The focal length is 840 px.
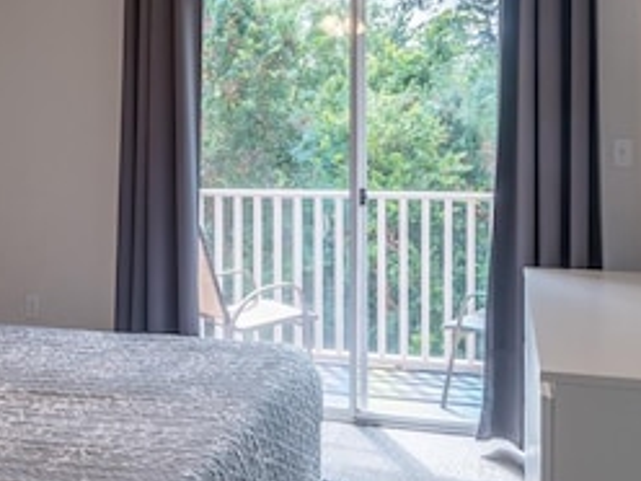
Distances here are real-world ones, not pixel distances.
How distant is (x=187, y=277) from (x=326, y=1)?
4.71ft

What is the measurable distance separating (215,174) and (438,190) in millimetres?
1063

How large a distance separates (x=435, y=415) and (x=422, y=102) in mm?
1438

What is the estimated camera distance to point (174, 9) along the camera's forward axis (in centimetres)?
375

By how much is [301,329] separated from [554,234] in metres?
1.31

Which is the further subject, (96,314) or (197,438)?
(96,314)

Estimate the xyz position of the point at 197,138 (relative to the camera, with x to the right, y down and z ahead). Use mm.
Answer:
(-574, -473, 3825)

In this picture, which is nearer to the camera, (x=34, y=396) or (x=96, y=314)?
(x=34, y=396)

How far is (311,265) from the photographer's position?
4.22 meters

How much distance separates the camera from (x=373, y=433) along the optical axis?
3953 mm

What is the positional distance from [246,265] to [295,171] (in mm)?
597

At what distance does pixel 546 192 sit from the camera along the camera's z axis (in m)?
3.60

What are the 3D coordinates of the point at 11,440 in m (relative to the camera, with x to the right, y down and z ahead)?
(-0.63, 0.41, 1.67)

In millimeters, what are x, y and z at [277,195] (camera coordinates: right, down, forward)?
(-224, -229, 4187)

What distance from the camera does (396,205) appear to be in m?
4.21

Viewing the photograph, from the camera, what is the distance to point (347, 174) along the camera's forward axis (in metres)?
3.98

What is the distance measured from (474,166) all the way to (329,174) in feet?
2.13

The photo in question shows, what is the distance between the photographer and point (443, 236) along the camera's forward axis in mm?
4233

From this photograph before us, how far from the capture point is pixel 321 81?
3.94 metres

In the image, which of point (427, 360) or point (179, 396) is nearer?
point (179, 396)

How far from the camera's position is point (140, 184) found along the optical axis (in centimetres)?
385
